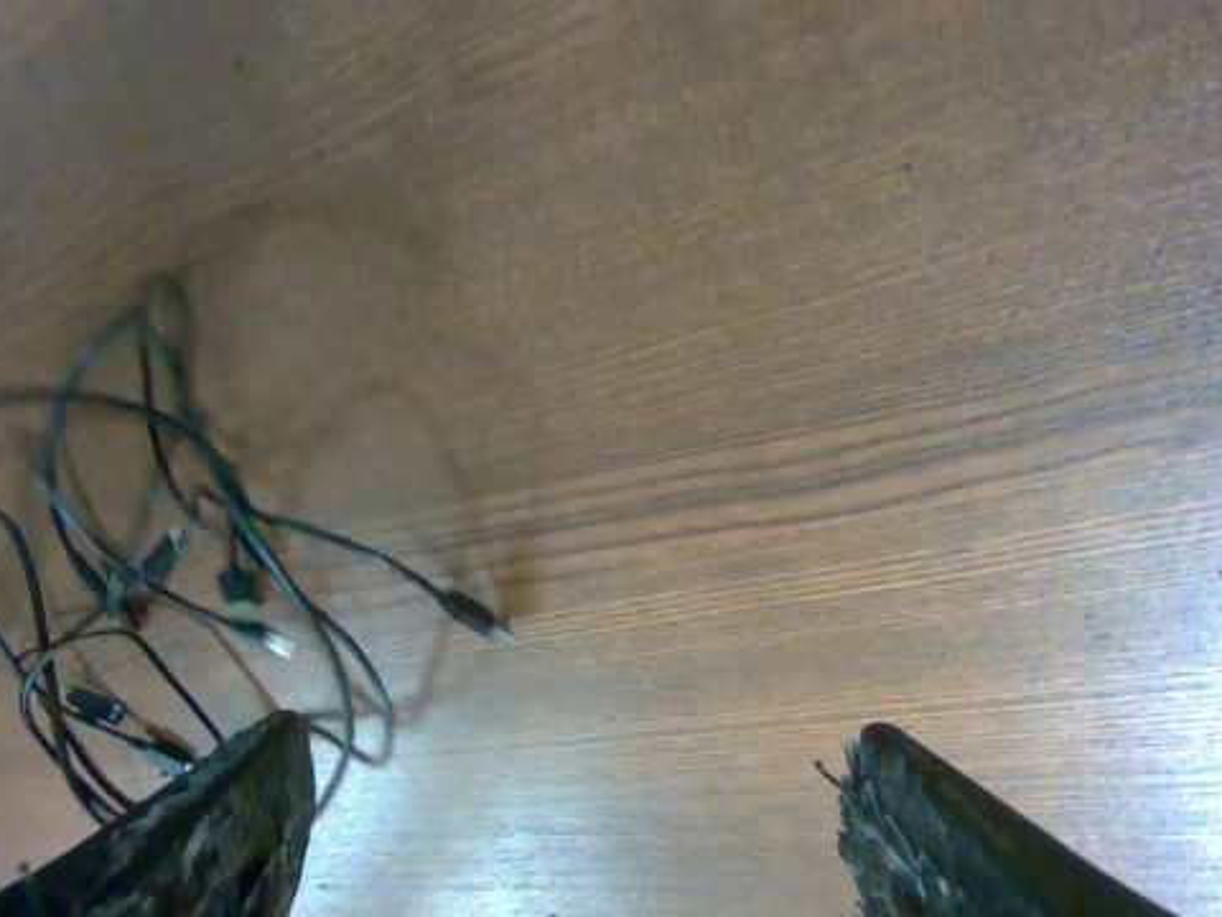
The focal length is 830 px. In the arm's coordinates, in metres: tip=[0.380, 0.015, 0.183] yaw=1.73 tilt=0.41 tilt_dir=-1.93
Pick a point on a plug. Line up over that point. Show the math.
Plug: at (462, 607)
Spot straight below the gripper: (801, 440)
Offset right in the picture ≈ -0.128 m
Offset up in the picture ≈ -0.081 m
Picture right, in the arm's axes = (cos(yaw), sin(yaw)) = (cos(1.73), sin(1.73)) = (-0.159, 0.987)
Picture up, in the arm's axes = (-sin(yaw), cos(yaw)) = (-0.987, -0.159)
Move = offset right × picture right + offset up × picture up = -0.128 × (-0.159, 0.987) + (-0.081) × (-0.987, -0.159) = (0.100, -0.113) m
Target = tip + move = (0.380, 0.015) + (0.100, -0.113) = (0.480, -0.098) m
Length of the move = √(0.100² + (-0.113)²) = 0.151 m
Lined up to begin with (within 0.02 m)? 0.151 ≥ 0.02, so no
